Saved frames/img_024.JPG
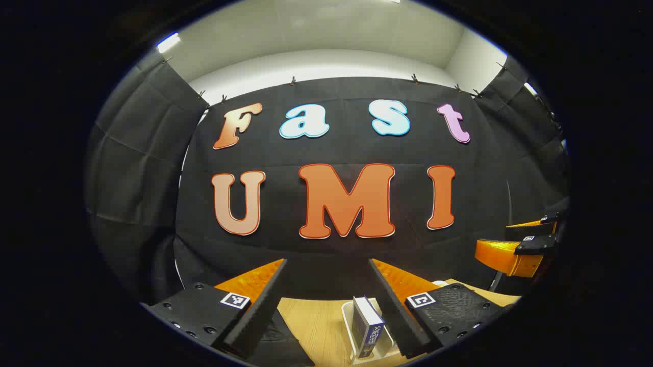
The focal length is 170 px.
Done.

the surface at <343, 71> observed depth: 30.9 inches
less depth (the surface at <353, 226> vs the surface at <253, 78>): The surface at <353, 226>
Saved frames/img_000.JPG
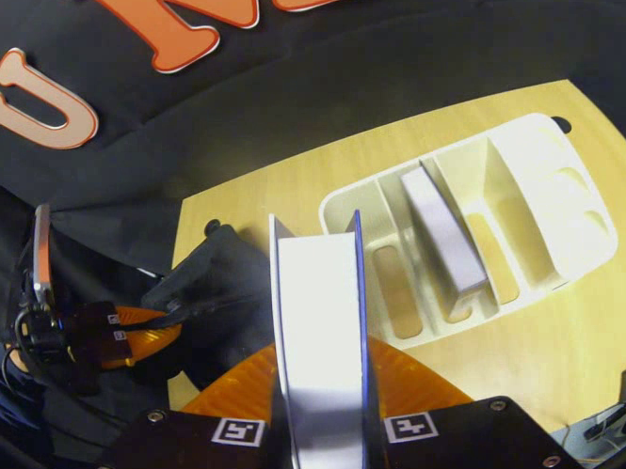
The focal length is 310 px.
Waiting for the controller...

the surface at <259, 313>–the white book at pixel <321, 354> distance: 16.3 inches
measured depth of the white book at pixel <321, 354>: 4.5 inches
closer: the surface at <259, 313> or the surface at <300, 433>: The surface at <300, 433>
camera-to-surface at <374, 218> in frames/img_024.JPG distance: 24.4 inches
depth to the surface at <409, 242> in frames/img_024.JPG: 24.0 inches
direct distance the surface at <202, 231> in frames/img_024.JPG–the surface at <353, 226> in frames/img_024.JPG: 32.5 inches
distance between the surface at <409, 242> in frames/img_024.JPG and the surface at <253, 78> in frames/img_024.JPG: 58.9 inches
